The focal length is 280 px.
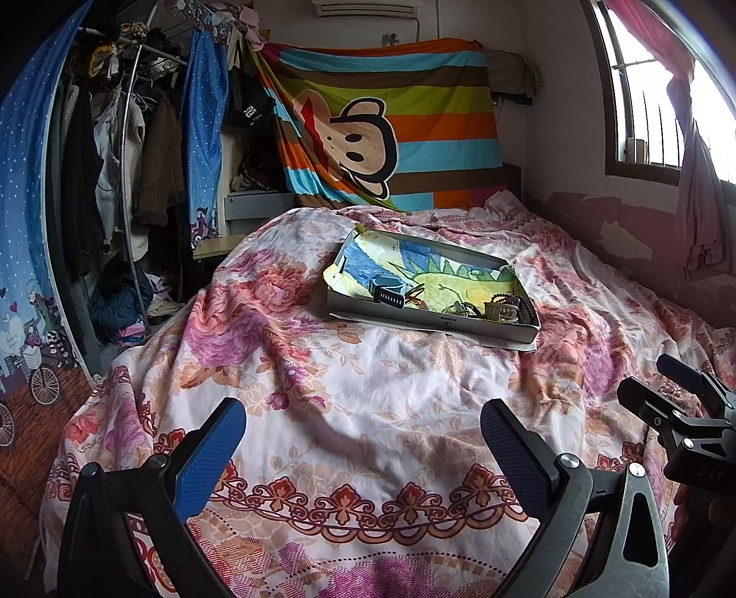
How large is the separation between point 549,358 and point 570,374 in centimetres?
5.7

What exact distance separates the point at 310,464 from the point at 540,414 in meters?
0.233

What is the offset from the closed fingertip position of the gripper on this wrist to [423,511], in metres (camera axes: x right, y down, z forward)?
(0.041, 0.096, 0.028)

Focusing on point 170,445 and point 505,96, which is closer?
point 170,445

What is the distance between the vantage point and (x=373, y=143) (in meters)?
1.491

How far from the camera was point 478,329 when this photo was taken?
0.405 meters

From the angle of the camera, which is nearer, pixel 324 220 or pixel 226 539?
pixel 226 539

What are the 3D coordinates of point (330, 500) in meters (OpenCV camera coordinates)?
(-0.024, 0.134, 0.179)

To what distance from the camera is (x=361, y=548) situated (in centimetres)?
14.0

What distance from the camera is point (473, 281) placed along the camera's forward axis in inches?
21.32

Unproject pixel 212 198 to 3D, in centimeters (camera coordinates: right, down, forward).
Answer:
(-64.6, -52.0, 100.8)

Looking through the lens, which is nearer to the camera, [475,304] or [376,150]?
[475,304]

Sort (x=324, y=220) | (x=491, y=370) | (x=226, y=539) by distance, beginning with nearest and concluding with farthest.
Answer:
(x=226, y=539) < (x=491, y=370) < (x=324, y=220)

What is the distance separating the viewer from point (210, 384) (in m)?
0.249

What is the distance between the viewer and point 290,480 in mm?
193

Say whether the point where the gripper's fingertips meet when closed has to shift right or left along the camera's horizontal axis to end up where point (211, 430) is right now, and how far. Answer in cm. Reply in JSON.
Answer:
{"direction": "left", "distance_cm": 5.1}

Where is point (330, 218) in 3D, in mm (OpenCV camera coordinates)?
(-98, -300, 793)

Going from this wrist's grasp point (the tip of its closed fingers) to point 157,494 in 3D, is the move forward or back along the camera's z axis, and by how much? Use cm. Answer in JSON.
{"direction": "back", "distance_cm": 8.2}

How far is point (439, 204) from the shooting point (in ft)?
5.495

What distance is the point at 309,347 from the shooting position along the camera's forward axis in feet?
1.061

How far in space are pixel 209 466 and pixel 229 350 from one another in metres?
0.271

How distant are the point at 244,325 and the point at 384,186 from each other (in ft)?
4.989

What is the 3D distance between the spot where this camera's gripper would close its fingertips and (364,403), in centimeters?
15.2

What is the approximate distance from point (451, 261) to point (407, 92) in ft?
4.911

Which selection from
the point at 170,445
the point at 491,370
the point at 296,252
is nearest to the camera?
the point at 170,445

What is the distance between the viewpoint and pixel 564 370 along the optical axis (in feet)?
1.012

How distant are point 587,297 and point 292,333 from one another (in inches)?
31.16
